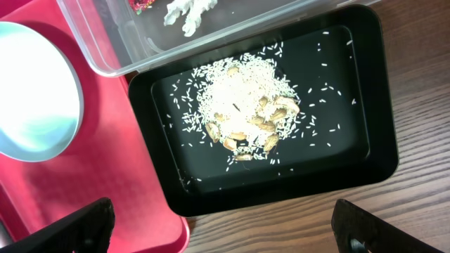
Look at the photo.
find the forward offset of the black tray at pixel (319,169) from the fingertips along the tool axis
Reply in plain English.
Around 6.6 in to go.
Lateral offset direction of the red tray at pixel (102,168) relative to the TCP: left or right? Reply in plain English.
Easy: left.
how much further does the gripper need to advance to be level with the light blue bowl at pixel (41,94)
Reply in plain English.
9.0 in in the pointing direction.
